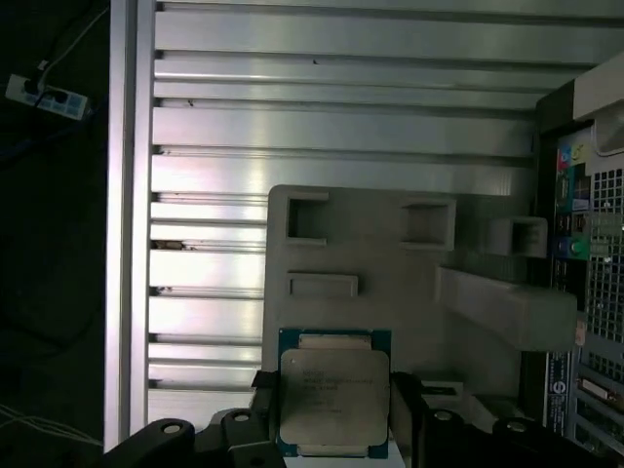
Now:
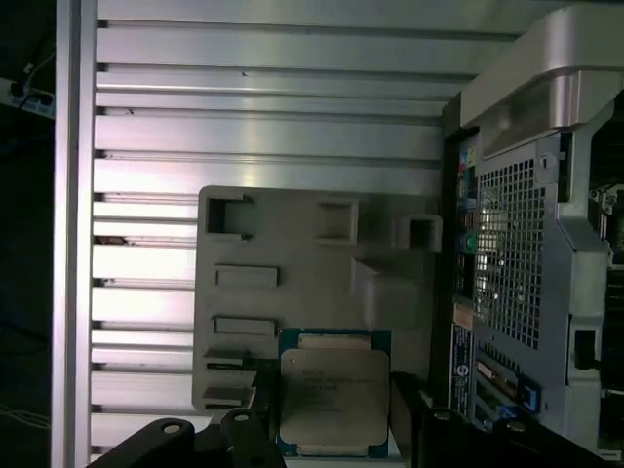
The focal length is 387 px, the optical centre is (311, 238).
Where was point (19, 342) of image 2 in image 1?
[33, 346]
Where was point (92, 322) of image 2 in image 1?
[148, 334]
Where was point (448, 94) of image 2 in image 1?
[543, 85]
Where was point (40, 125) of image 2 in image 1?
[55, 123]
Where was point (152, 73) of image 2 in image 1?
[215, 61]
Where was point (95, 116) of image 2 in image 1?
[152, 108]
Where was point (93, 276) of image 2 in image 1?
[150, 284]
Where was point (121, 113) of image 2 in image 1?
[180, 105]
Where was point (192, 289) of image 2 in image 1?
[260, 298]
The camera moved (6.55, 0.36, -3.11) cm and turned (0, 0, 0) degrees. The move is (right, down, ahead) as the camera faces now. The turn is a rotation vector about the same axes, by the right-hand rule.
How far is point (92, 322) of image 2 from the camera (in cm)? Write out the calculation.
Same point in image 1: (148, 334)
Lens distortion: small
Without the rotation = (148, 334) rotated by (0, 0, 0) degrees = (148, 334)
Shift in x = 148 - 92 = 56 px
Pixels from centre = 148 - 311 = -163 px
Depth = (focal length · move right - pixels from centre · move ahead) / shift = (387 · 6.55 - (-163) · (-3.11)) / 56 = (2534.85 - 506.93) / 56 = 2027.92 / 56 = 36.2 cm
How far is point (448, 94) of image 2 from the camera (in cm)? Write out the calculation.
Same point in image 1: (543, 85)
Lens distortion: small
Without the rotation = (543, 85) rotated by (0, 0, 0) degrees = (543, 85)
Shift in x = 543 - 448 = 95 px
Pixels from centre = 543 - 311 = 232 px
Depth = (focal length · move right - pixels from centre · move ahead) / shift = (387 · 6.55 - 232 · (-3.11)) / 95 = (2534.85 - (-721.52)) / 95 = 3256.37 / 95 = 34.3 cm
